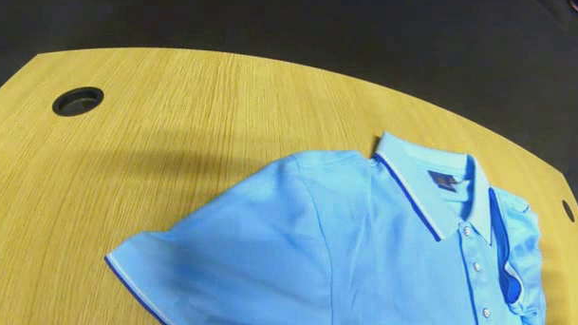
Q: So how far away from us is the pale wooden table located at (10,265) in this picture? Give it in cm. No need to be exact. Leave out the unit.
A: 12
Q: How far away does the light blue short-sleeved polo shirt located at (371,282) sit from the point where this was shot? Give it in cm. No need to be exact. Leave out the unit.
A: 19
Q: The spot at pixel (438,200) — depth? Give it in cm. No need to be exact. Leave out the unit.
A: 27
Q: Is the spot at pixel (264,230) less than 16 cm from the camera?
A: nope
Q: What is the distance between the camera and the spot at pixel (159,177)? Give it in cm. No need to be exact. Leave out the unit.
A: 21
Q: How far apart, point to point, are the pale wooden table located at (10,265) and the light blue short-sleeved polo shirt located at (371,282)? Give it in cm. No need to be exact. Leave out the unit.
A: 25
